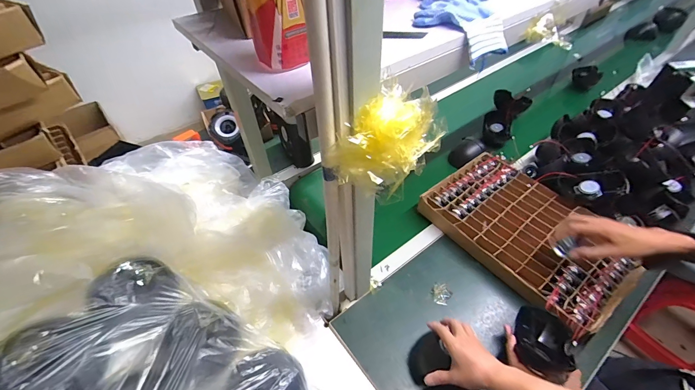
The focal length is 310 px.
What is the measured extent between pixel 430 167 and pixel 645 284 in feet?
1.921

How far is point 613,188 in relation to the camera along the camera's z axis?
776 mm

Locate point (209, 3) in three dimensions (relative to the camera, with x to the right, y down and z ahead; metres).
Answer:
(-0.255, -0.353, 0.575)

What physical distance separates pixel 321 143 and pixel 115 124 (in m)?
2.468

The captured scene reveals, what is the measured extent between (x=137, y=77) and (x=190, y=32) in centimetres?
210.9

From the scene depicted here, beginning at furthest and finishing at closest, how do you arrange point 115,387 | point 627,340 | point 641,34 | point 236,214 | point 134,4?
point 134,4, point 641,34, point 627,340, point 236,214, point 115,387

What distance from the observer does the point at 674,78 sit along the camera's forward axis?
111.2 cm

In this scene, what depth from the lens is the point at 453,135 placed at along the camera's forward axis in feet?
3.394

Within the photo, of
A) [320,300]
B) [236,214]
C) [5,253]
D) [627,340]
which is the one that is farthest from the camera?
[627,340]

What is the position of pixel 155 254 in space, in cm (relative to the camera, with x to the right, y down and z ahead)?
(-35.9, 11.2, 58.3)

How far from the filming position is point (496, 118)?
3.482 feet

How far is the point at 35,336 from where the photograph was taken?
42.0cm

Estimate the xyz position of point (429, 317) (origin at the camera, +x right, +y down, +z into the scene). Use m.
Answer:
(0.182, 0.271, 0.690)

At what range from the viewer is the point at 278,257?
0.703m

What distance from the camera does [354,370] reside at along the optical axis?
0.617m

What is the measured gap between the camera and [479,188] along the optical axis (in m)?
0.869

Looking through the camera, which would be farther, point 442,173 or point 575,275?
point 442,173

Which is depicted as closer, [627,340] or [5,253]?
[5,253]

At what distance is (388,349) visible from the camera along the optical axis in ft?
2.131

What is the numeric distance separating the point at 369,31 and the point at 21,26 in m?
0.562

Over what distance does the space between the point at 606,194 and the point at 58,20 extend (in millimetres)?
2794

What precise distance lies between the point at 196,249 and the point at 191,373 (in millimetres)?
238

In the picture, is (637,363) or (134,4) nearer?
(637,363)
